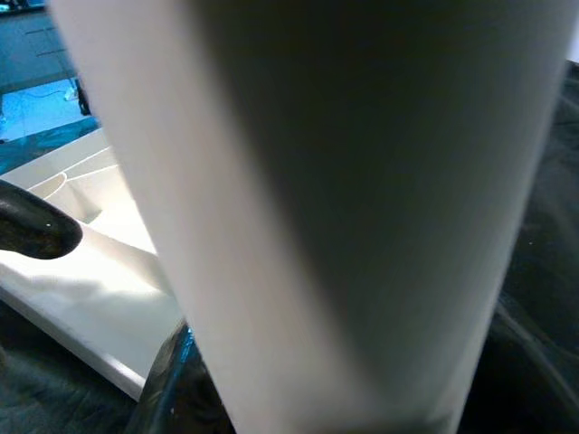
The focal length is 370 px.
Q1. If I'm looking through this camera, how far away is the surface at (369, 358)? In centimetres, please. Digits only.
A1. 5.9

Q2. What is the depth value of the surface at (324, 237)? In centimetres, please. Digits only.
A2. 4.8

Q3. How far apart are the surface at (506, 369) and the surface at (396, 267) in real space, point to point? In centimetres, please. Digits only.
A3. 3.2

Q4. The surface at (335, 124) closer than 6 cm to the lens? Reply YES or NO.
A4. YES

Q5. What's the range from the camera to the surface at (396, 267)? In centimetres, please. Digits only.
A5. 4.8

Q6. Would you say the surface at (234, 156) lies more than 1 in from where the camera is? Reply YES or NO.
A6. YES

